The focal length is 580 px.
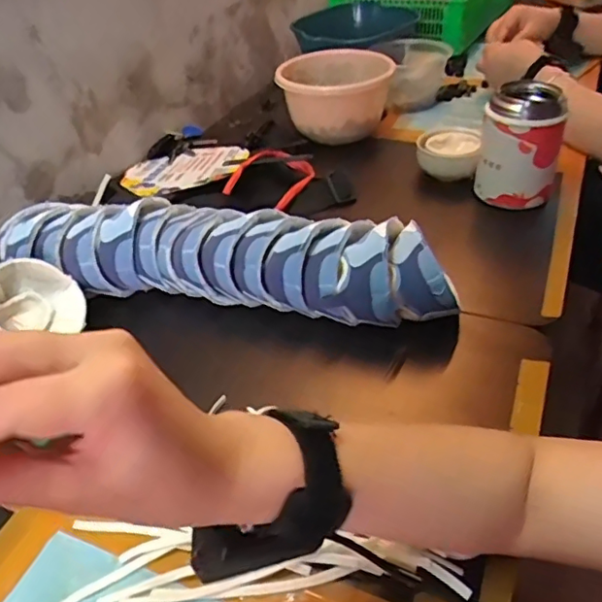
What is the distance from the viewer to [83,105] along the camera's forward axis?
29.50 inches

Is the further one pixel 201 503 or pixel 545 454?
pixel 545 454

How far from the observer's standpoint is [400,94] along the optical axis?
3.490 feet

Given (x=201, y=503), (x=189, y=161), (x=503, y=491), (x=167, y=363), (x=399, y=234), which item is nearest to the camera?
(x=201, y=503)

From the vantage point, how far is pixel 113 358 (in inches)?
7.92

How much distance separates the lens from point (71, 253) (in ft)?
1.967

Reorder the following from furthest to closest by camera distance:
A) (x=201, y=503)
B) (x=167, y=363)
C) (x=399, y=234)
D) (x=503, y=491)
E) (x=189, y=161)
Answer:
(x=189, y=161) > (x=167, y=363) > (x=399, y=234) > (x=503, y=491) > (x=201, y=503)

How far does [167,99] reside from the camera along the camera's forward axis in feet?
2.962

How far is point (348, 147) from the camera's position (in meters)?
0.933

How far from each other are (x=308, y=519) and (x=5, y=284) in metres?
0.432

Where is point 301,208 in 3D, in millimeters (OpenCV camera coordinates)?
(1, -128, 797)

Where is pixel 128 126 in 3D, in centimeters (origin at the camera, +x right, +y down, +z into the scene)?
(-24.9, -25.2, 83.3)

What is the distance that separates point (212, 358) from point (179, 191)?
242 mm

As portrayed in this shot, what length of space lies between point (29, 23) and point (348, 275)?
463 mm

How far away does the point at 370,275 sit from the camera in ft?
1.727

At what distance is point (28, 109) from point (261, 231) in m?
0.331

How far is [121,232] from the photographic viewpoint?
589 millimetres

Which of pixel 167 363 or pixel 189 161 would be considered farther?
pixel 189 161

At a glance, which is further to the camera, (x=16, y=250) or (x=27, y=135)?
(x=27, y=135)

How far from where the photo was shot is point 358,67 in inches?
38.31

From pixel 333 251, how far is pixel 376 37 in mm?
777

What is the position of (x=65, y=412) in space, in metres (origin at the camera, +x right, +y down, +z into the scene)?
(-0.076, 0.036, 0.187)

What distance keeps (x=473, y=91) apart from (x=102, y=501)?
110.1 cm
